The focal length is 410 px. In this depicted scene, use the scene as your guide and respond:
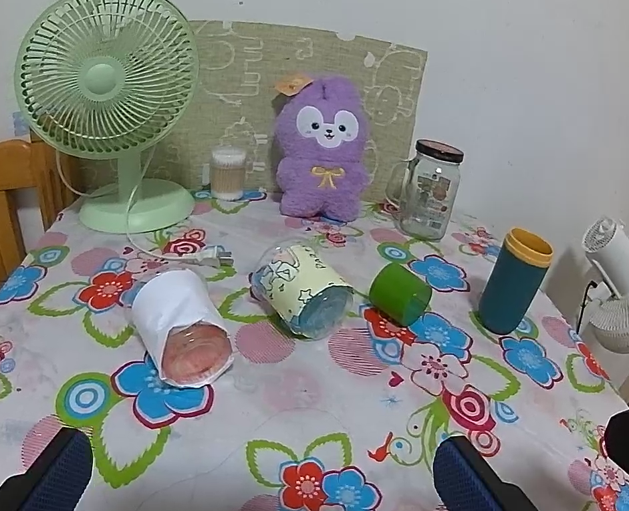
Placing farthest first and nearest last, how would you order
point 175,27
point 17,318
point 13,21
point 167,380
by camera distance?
point 13,21
point 175,27
point 17,318
point 167,380

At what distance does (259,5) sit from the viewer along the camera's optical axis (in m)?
0.54

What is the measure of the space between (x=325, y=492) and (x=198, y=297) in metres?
0.17

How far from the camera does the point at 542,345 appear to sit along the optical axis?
42.1 cm

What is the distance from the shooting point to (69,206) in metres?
0.59

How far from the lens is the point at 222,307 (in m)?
0.39

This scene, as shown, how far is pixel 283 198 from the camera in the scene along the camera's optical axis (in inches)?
23.96

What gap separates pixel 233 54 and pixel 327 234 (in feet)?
1.03

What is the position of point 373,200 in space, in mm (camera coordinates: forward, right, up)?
(729, 107, 100)

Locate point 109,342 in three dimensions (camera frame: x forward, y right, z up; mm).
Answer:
(325, -180, -74)

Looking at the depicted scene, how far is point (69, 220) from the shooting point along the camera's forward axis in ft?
1.70

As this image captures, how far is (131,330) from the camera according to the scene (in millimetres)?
343

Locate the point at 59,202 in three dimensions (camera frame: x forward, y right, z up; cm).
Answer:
(58.8, -41.8, 10.2)

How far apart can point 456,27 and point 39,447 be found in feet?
2.57

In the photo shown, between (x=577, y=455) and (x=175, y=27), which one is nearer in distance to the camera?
(x=577, y=455)

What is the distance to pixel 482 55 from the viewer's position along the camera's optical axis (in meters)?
0.62

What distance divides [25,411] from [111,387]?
0.07 meters

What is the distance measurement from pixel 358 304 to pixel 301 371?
12.3 cm

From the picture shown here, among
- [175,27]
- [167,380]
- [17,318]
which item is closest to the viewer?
[167,380]

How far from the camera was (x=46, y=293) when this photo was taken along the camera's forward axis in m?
0.37

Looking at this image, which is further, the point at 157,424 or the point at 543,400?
the point at 543,400

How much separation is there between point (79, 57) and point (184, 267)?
0.887 feet

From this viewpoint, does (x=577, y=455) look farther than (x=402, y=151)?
No
